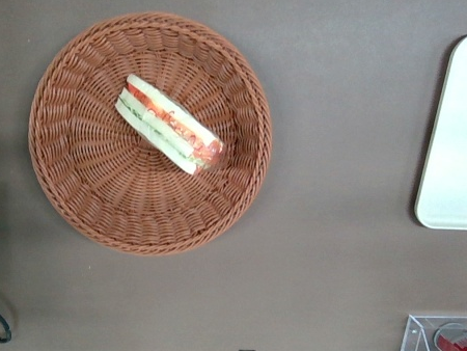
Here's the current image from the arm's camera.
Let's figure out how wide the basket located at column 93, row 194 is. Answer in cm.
About 29 cm.

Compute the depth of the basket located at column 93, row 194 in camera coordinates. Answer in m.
Maybe 0.55 m.

